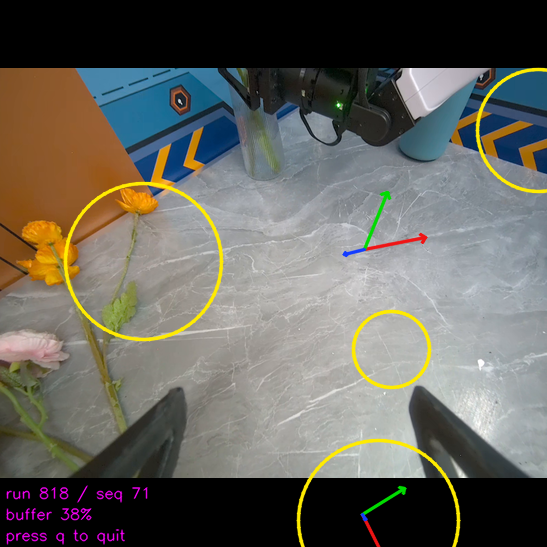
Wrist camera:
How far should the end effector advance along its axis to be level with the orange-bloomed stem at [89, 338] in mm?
172 millimeters
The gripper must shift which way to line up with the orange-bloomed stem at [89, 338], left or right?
left
